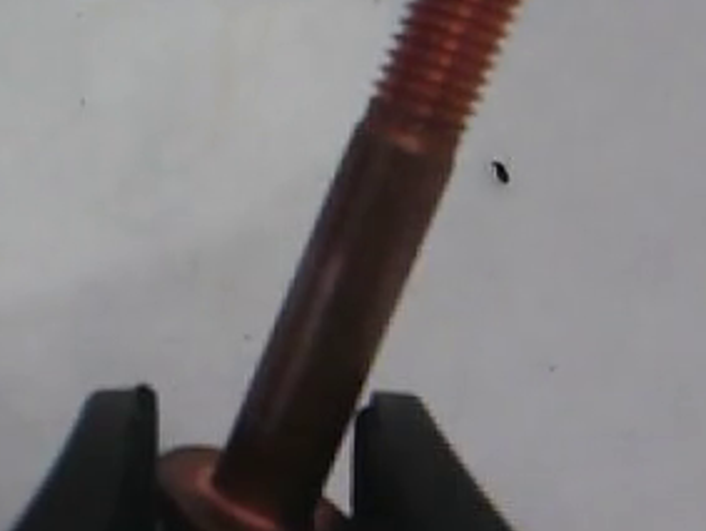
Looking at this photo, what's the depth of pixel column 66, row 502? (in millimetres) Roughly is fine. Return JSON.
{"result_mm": 94}
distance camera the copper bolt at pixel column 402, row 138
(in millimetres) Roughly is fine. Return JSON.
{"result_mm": 103}
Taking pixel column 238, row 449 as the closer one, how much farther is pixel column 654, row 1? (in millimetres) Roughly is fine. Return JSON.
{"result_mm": 127}
